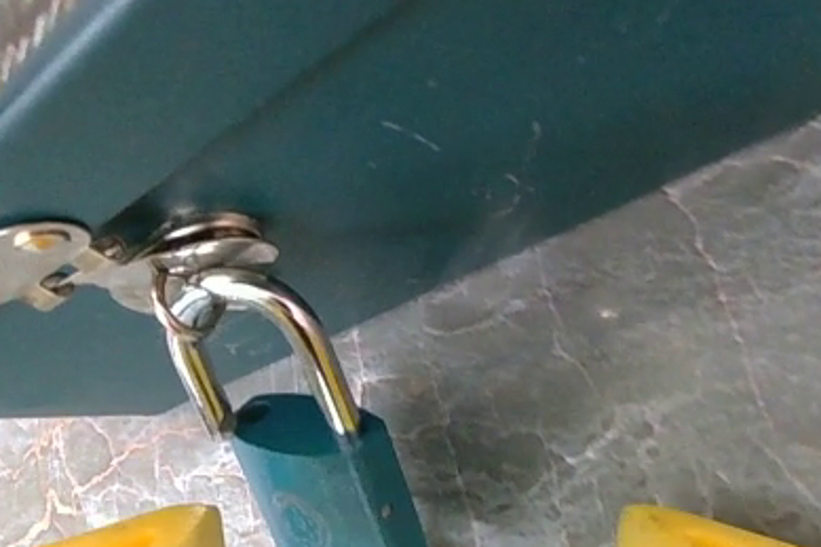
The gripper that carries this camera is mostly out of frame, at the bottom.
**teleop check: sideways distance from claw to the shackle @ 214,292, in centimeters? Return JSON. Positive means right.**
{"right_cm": -2}

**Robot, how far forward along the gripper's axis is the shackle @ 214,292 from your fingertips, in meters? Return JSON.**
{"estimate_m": 0.01}

